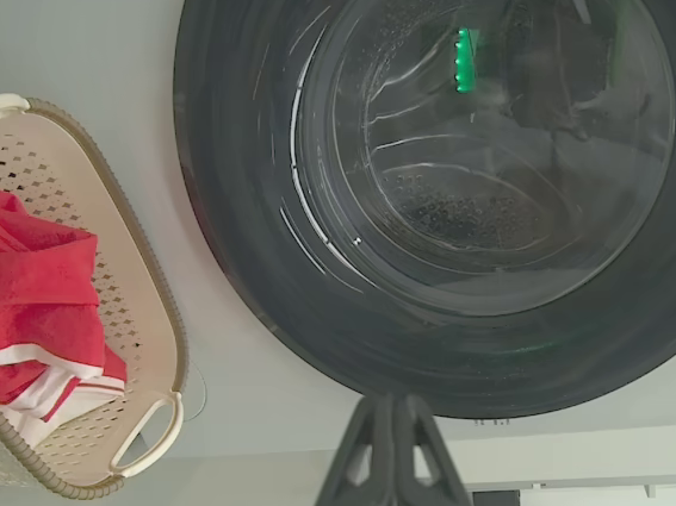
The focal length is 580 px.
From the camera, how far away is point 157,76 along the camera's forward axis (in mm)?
526

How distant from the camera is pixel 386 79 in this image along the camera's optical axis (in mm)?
528

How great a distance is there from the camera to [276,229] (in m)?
0.520

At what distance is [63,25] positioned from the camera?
533 millimetres

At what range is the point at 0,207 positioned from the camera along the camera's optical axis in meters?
0.502

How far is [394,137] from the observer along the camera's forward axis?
0.543 metres

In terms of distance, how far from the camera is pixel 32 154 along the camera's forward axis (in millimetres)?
504

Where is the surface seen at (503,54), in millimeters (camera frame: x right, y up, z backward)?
(138, 162, -502)

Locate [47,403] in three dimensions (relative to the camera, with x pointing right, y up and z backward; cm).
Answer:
(-23.8, -12.4, -48.4)

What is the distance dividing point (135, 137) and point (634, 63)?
1.365ft

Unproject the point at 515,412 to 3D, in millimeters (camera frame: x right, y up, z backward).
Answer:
(154, -138, -483)

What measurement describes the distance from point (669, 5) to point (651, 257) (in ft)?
0.612

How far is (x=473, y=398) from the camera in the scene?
0.501 metres

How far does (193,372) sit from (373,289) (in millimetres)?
228

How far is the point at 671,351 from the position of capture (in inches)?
17.22

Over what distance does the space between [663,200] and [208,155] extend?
0.374 m

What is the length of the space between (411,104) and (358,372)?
0.795 ft

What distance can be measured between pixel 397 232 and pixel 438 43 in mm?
163
